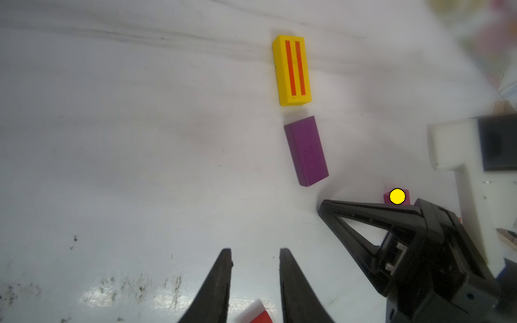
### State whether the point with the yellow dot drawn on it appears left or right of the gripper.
right

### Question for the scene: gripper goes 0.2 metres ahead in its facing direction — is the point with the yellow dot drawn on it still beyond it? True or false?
false

